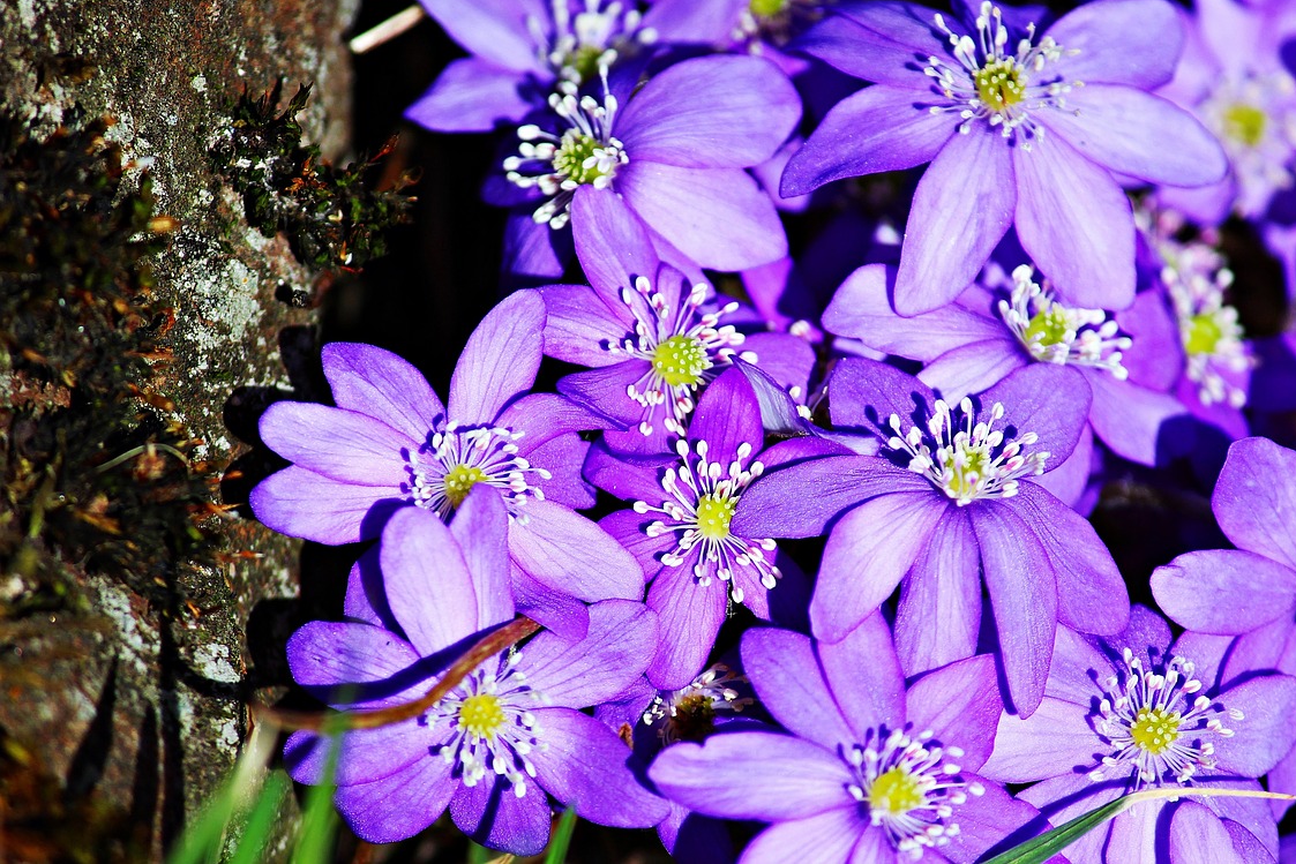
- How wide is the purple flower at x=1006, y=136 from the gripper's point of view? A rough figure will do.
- 1 inch.
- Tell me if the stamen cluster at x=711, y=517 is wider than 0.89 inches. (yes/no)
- No.
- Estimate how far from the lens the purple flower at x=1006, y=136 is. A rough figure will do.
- 4 inches.
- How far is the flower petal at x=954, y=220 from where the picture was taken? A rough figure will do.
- 4 inches.
